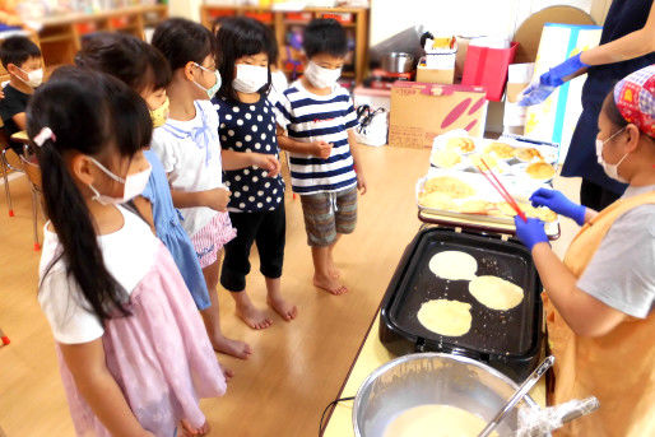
### Which is farther away in this picture, the child's short sleeve at (68, 310) or the tray of baked goods at (478, 201)?
the tray of baked goods

### Who's closer to the camera, the blue rubber glove at (551, 80) or point (77, 210)?
point (77, 210)

### What's the depth of point (158, 266) in this frame?
117 centimetres

### Quick one: depth of point (653, 98)?
100 centimetres

### How far apart, point to point, are the child's short sleeve at (68, 310) and the blue rubber glove at (551, 80)?
150 centimetres

